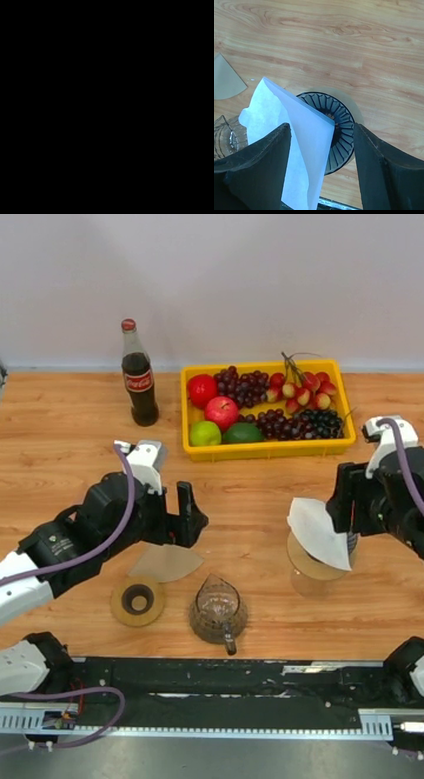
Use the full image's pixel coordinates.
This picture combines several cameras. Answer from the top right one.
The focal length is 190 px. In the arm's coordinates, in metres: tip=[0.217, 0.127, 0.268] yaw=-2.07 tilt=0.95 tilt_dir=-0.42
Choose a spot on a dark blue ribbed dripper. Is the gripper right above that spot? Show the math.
Dark blue ribbed dripper: pixel (341, 131)
Where the gripper would land: (334, 120)
Gap right in the picture ≈ 0.019 m
Gap up in the picture ≈ -0.012 m
Picture right, in the arm's axes = (cos(yaw), sin(yaw)) = (cos(-2.07), sin(-2.07)) = (-0.479, -0.878)
Picture up, in the arm's axes = (-sin(yaw), cos(yaw)) = (0.878, -0.479)
Move = gap right * picture right + gap up * picture up = 0.019 * (-0.479, -0.878) + (-0.012) * (0.878, -0.479) = (-0.020, -0.011) m
Goal = tip + move = (0.217, 0.127) + (-0.020, -0.011) = (0.197, 0.116) m
Length of the move = sqrt((-0.020)^2 + (-0.011)^2) = 0.023 m
Lined up (within 0.02 m)? 0.023 >= 0.02, so no
